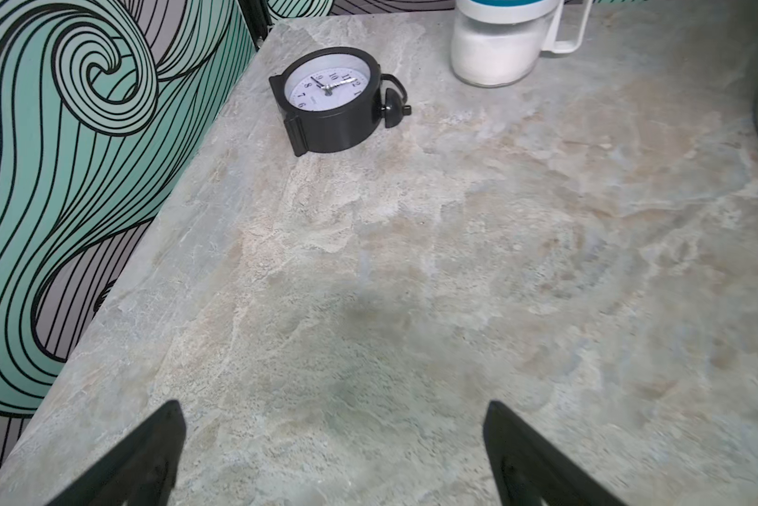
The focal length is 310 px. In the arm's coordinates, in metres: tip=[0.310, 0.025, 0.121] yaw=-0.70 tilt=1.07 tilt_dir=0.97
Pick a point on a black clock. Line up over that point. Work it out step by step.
Black clock: pixel (328, 97)
Spot straight below the gripper: (366, 437)
Offset right in the picture ≈ -0.015 m
Offset up in the picture ≈ 0.258 m
Picture right, in the arm's axes = (cos(yaw), sin(yaw)) = (cos(-0.70), sin(-0.70)) = (0.765, -0.644)
Picture up, in the arm's axes = (-sin(yaw), cos(yaw)) = (0.644, 0.765)
Move = offset right * picture right + offset up * picture up = -0.015 * (0.765, -0.644) + 0.258 * (0.644, 0.765) = (0.155, 0.207) m
Goal = tip + move = (0.310, 0.025) + (0.155, 0.207) = (0.465, 0.232) m
Distance to move = sqrt(0.155^2 + 0.207^2) = 0.259 m
Lined up to begin with (within 0.02 m)? 0.259 >= 0.02, so no
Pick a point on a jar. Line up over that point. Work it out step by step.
Jar: pixel (501, 29)
Spot straight below the gripper: (366, 437)
Offset right in the picture ≈ 0.144 m
Offset up in the picture ≈ 0.279 m
Picture right, in the arm's axes = (cos(yaw), sin(yaw)) = (cos(-0.70), sin(-0.70)) = (0.765, -0.644)
Picture up, in the arm's axes = (-sin(yaw), cos(yaw)) = (0.644, 0.765)
Move = offset right * picture right + offset up * picture up = 0.144 * (0.765, -0.644) + 0.279 * (0.644, 0.765) = (0.290, 0.121) m
Goal = tip + move = (0.310, 0.025) + (0.290, 0.121) = (0.600, 0.146) m
Distance to move = sqrt(0.290^2 + 0.121^2) = 0.314 m
Lined up to begin with (within 0.02 m)? 0.314 >= 0.02, so no
